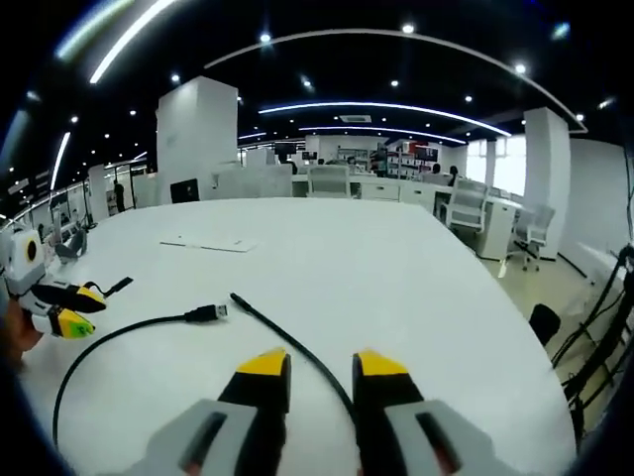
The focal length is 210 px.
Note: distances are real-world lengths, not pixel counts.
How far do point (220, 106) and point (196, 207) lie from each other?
2811 millimetres

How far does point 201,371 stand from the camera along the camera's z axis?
14.2cm

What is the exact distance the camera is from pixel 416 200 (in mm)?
2002

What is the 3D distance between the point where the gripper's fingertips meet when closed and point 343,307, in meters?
0.108

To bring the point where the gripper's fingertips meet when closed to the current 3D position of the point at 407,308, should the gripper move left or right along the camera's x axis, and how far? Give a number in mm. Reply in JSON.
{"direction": "right", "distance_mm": 93}

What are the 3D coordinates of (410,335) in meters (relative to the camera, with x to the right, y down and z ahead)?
(0.093, 0.082, 0.186)

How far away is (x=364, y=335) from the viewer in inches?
7.56

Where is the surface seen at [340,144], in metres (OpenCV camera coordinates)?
(0.639, -3.263, 5.590)

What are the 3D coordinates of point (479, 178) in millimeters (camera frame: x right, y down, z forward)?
(4684, -2217, 4453)

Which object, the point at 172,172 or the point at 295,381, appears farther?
the point at 172,172

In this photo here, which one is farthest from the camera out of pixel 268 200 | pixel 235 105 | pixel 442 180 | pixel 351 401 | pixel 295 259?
pixel 442 180

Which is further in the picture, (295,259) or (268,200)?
(268,200)

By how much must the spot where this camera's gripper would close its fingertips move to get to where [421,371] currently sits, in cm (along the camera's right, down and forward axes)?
(7.7, 4.5, 1.6)

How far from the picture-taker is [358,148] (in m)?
5.546

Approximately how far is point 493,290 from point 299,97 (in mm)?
5445

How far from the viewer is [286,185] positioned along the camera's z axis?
1.087m

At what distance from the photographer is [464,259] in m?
0.345

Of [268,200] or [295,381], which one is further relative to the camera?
[268,200]

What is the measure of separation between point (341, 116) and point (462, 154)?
160.64 inches

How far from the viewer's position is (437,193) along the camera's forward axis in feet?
7.186

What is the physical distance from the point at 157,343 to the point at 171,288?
12.0cm

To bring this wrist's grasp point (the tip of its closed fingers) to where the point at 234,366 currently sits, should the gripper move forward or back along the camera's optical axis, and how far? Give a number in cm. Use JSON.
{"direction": "forward", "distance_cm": 2.6}

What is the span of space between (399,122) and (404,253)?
258.02 inches

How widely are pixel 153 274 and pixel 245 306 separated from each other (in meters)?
0.233

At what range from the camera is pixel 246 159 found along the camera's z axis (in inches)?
90.13

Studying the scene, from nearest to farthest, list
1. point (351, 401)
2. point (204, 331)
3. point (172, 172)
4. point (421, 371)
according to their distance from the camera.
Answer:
point (351, 401) < point (421, 371) < point (204, 331) < point (172, 172)

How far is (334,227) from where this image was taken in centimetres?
52.2
